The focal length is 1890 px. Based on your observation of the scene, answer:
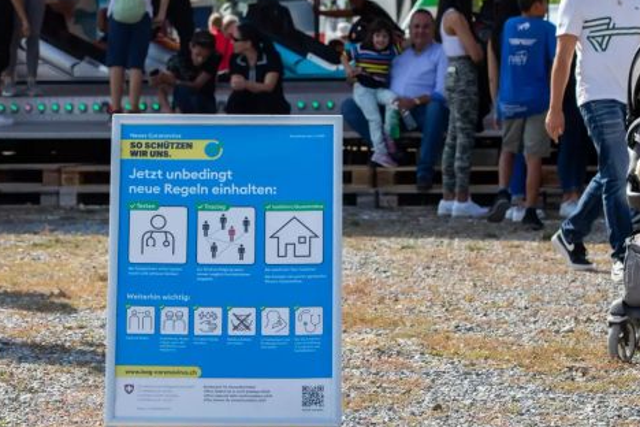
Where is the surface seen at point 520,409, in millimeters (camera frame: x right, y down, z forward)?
(688, 674, 6565)

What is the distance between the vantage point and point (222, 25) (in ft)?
73.3

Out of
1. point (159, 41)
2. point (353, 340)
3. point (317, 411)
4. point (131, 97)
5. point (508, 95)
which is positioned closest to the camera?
point (317, 411)

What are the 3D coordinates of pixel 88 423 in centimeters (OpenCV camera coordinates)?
(-77, 70, 626)

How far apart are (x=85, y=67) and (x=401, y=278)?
34.2 feet

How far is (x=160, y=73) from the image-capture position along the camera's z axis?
1636cm

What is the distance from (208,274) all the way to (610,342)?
98.7 inches

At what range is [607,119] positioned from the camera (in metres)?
9.08

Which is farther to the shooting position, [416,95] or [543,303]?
[416,95]

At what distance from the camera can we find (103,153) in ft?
52.2

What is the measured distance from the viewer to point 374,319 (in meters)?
8.69

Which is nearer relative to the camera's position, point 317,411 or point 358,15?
point 317,411

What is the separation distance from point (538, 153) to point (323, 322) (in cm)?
742

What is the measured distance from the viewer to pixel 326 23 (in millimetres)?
36757

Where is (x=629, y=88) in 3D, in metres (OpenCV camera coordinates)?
(1.19, -0.48, 7.31)

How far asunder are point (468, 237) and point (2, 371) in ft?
18.0

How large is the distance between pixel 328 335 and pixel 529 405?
1403 mm

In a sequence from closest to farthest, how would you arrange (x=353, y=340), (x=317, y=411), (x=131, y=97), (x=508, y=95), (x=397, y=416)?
(x=317, y=411)
(x=397, y=416)
(x=353, y=340)
(x=508, y=95)
(x=131, y=97)

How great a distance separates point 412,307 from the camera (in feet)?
30.1

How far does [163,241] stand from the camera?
550cm

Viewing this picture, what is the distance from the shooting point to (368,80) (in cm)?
1474

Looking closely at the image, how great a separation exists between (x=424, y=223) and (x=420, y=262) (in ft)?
7.21
